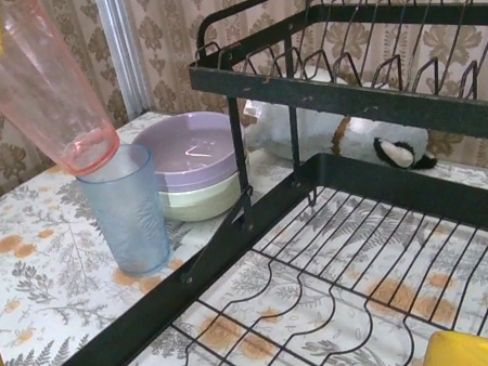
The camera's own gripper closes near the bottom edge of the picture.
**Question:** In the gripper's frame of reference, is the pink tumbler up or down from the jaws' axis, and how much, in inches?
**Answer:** Offset is 0.8 in up.

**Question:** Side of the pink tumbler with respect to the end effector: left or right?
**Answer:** I'd say left.

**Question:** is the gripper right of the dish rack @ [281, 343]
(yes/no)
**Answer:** No.

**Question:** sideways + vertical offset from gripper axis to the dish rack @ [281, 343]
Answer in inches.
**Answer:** You'd move 2.7 in right and 8.7 in down.

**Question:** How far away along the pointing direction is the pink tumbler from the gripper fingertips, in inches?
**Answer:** About 10.3 in along the axis.

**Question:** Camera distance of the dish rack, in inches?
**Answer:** About 15.5 in from the camera.

